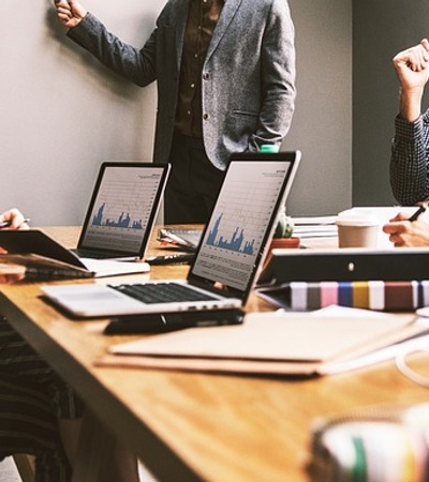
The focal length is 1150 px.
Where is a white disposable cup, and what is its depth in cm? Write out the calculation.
Pixel: (357, 230)
Edges: (338, 229), (378, 232)
Span in the image = sqrt((378 - 338)^2 + (232 - 229)^2) = 40 px
True span ≈ 7.6 cm
Distance from the camera = focal length * true span / span in the image = 1150 * 7.6 / 40 = 218.5 cm
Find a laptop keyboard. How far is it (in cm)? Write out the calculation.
Pixel: (162, 292)
Edges: (111, 287), (216, 298)
Span in the image = sqrt((216 - 111)^2 + (298 - 287)^2) = 106 px
True span ≈ 16.5 cm
Distance from the camera = focal length * true span / span in the image = 1150 * 16.5 / 106 = 179.0 cm
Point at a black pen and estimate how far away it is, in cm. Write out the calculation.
Pixel: (171, 259)
Edges: (145, 260), (194, 257)
Span in the image = sqrt((194 - 145)^2 + (260 - 257)^2) = 49 px
True span ≈ 9.8 cm
Distance from the camera = focal length * true span / span in the image = 1150 * 9.8 / 49 = 230.0 cm
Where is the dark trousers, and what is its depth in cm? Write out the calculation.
Pixel: (190, 182)
Edges: (189, 223), (192, 137)
Span in the image = sqrt((192 - 189)^2 + (223 - 137)^2) = 86 px
True span ≈ 29.8 cm
Distance from the camera = focal length * true span / span in the image = 1150 * 29.8 / 86 = 398.5 cm
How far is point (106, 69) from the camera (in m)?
4.082
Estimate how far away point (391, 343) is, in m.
1.472
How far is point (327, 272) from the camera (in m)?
1.731
